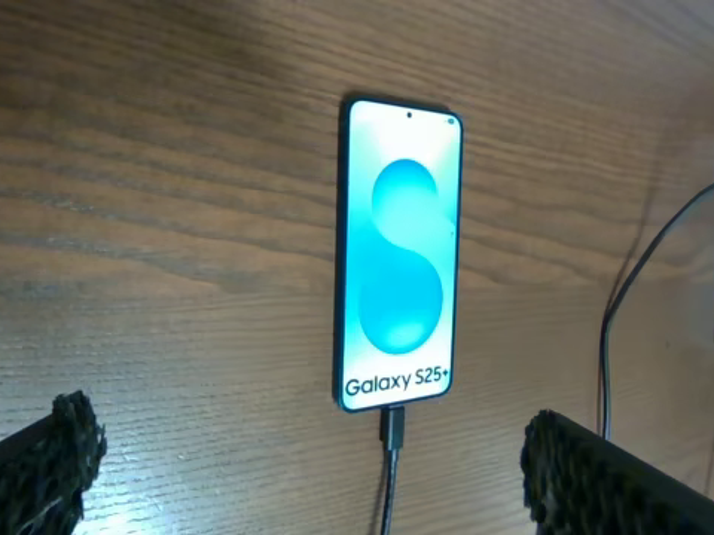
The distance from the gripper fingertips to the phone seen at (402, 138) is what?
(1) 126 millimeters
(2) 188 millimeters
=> (2)
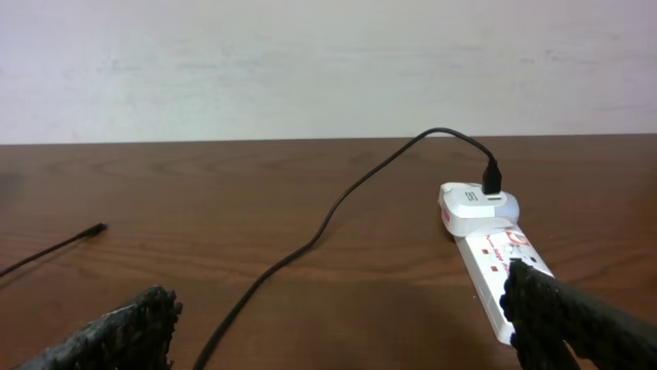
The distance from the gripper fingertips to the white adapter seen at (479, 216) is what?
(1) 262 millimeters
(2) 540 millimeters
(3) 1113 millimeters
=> (1)
